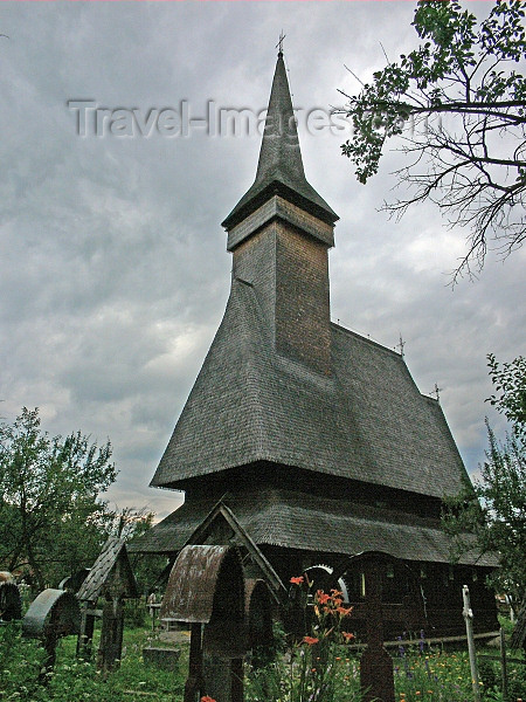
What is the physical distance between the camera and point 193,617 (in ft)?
14.4

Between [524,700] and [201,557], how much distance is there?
17.6 feet

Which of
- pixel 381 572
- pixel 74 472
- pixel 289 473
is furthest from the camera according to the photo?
pixel 74 472

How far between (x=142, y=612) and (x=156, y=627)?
815 mm

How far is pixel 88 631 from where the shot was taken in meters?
9.53

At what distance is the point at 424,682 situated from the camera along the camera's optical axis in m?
6.65

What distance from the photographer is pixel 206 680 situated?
15.3 feet

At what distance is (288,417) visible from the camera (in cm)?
1652

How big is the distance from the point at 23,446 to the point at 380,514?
11624 millimetres

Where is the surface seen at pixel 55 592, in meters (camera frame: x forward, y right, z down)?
(7.05, -2.74, 3.19)

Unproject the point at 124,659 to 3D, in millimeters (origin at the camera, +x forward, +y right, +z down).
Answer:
(9938, -2582, 5742)

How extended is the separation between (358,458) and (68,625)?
12.5m

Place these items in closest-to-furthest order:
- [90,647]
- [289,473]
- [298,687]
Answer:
[298,687] → [90,647] → [289,473]

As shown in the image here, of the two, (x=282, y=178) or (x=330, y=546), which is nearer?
(x=330, y=546)

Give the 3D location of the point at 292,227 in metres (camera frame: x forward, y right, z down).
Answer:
(21.12, 1.18, -4.89)

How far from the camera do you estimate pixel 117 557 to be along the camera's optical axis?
8.85 metres

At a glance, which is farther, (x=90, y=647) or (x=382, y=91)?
(x=90, y=647)

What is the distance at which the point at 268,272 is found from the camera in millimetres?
20094

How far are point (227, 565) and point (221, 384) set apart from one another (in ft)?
44.2

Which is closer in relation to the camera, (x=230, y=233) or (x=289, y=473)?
(x=289, y=473)

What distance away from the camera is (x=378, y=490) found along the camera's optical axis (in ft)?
61.3

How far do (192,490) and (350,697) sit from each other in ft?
45.1

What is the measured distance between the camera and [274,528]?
1327 cm
